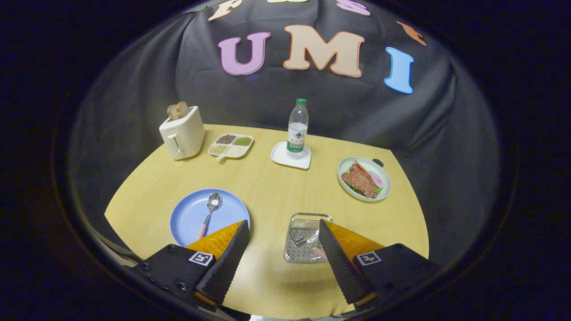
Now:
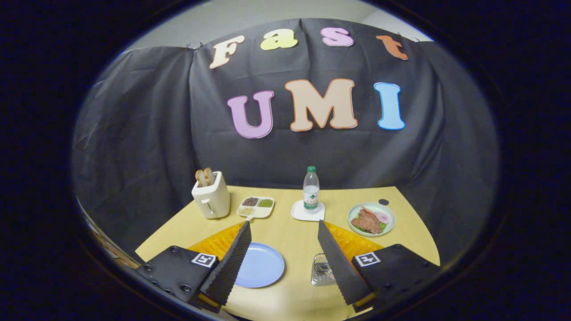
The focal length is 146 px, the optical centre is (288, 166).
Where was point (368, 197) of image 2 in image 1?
[361, 152]
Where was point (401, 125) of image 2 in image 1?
[409, 90]
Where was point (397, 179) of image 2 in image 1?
[395, 142]
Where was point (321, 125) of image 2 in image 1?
[320, 66]
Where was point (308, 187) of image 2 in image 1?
[295, 123]
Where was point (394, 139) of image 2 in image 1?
[399, 101]
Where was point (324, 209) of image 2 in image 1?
[311, 156]
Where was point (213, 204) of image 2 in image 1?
[182, 140]
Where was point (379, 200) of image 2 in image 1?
[373, 159]
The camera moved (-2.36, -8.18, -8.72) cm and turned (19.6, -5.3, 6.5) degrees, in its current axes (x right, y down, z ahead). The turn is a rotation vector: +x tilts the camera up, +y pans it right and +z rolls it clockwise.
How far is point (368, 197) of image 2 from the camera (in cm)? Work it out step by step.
In image 1: (361, 152)
Lens distortion: too large to triangulate
Depth ≈ 63.9 cm
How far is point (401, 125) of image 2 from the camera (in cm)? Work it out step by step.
In image 1: (409, 90)
Lens distortion: too large to triangulate
Depth ≈ 57.1 cm
